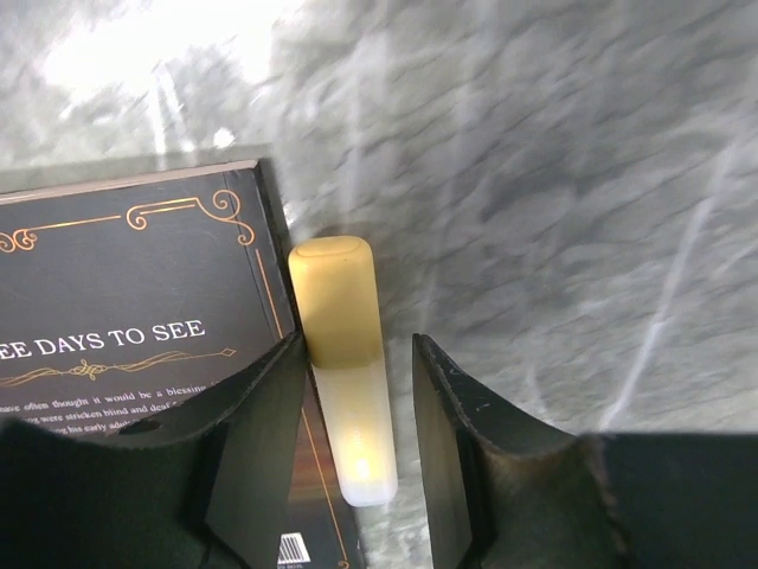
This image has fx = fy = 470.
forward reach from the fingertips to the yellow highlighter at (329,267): 0.5 cm
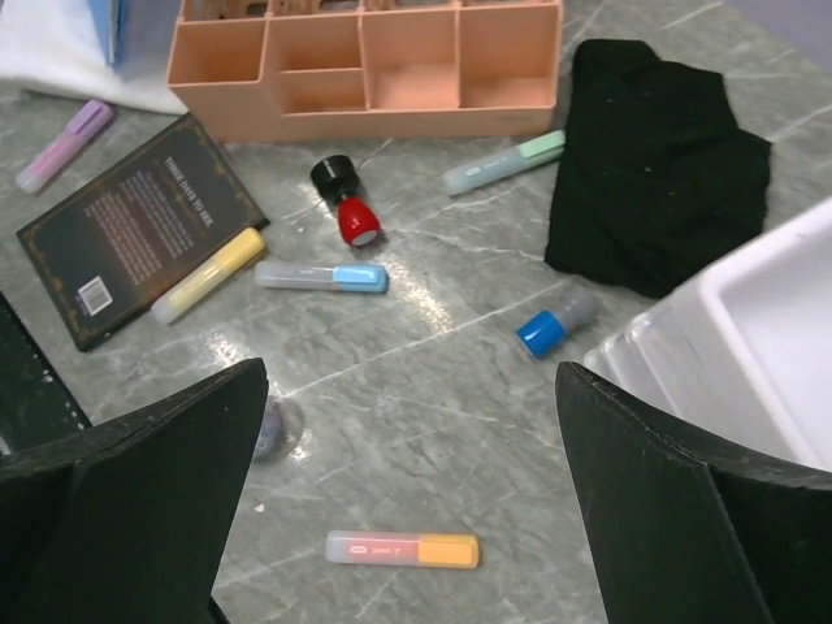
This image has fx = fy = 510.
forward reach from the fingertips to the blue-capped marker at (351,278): 22.2 cm
